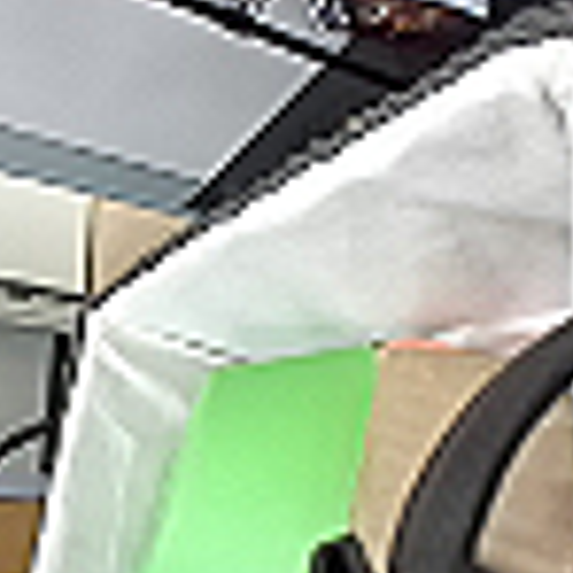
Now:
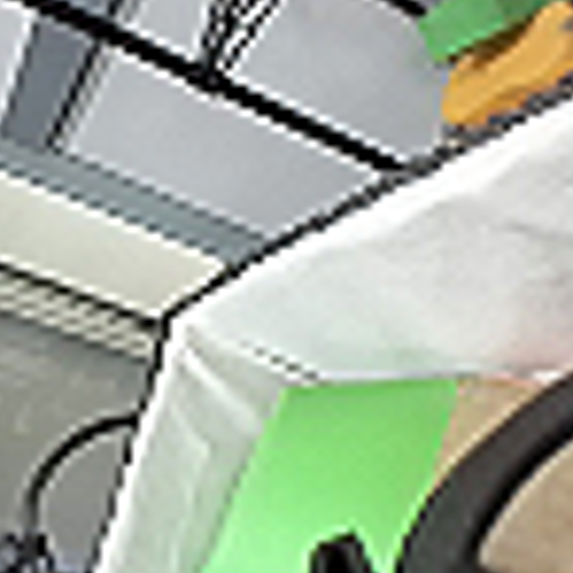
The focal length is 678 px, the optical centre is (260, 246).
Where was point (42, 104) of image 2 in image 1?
out of view
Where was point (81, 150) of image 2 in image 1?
out of view
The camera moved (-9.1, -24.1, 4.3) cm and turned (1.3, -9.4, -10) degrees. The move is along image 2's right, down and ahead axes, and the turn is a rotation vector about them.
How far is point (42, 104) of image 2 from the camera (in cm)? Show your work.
Match in image 1: out of view, so can't triangulate
Depth by eye ≈ 156.3 cm
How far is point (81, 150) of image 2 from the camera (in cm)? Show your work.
Match in image 1: out of view, so can't triangulate
Depth by eye ≈ 177.4 cm
